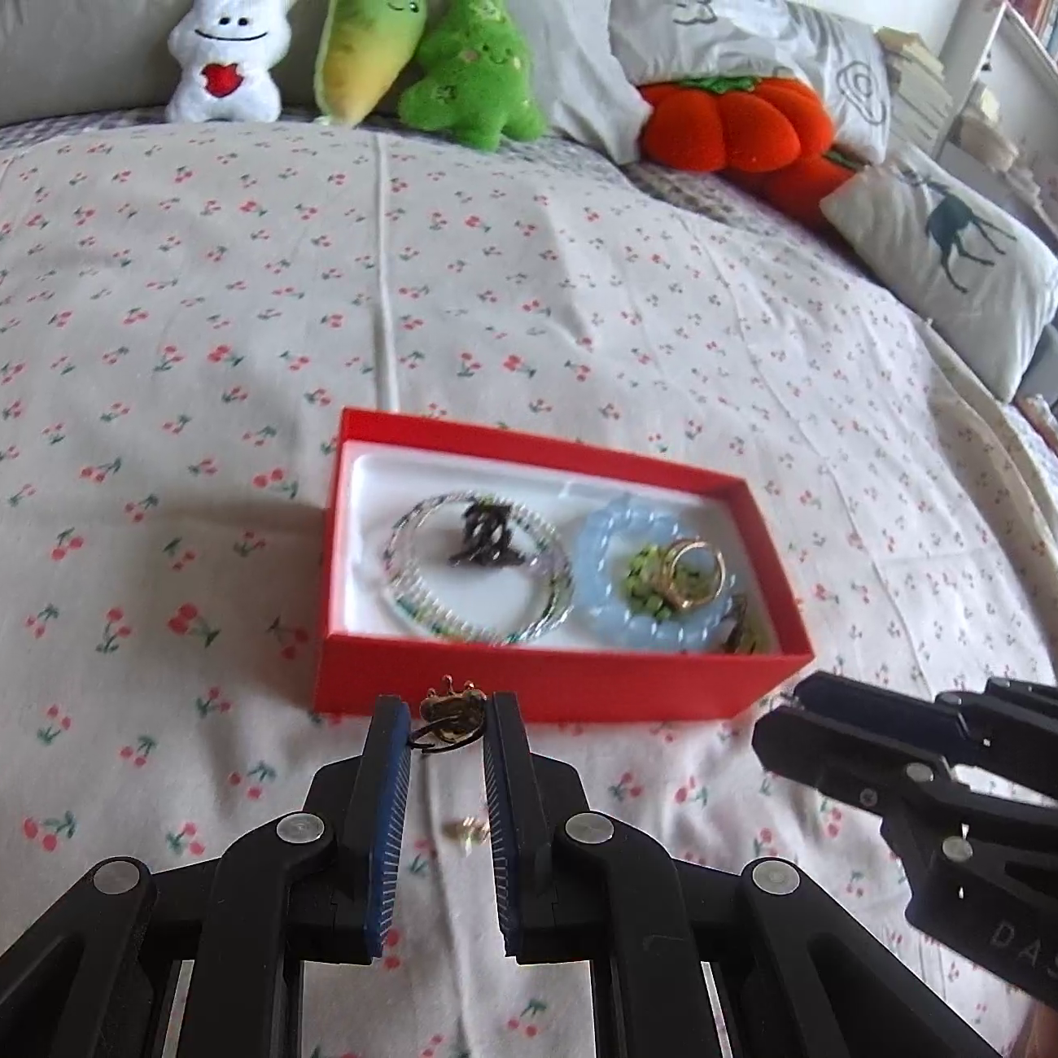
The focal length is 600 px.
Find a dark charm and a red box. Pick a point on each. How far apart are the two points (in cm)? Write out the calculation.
Dark charm: pixel (487, 538), depth ≈ 20.2 cm
Red box: pixel (559, 684), depth ≈ 18.8 cm
Offset in the image plane ≈ 5.3 cm
Depth offset = 20.2 − 18.8 = 1.4 cm
Distance = √(offset in the image plane² + depth offset²) = √(5.3² + 1.4²) = 5.5 cm
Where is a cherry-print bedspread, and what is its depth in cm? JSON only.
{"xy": [85, 361], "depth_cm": 26.0}
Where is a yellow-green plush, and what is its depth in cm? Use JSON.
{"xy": [369, 38], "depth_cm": 42.9}
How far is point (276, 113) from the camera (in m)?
0.47
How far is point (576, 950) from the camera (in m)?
0.07
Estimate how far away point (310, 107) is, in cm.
49.2
